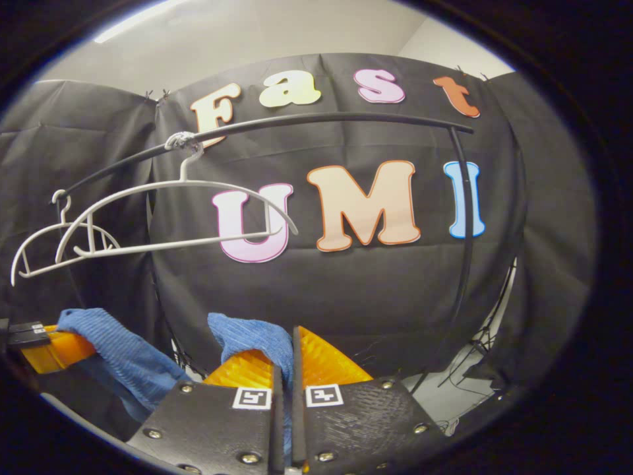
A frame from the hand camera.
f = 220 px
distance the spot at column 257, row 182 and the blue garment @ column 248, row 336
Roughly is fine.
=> About 700 mm
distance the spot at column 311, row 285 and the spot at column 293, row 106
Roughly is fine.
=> About 754 mm
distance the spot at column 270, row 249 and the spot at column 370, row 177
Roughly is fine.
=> About 436 mm
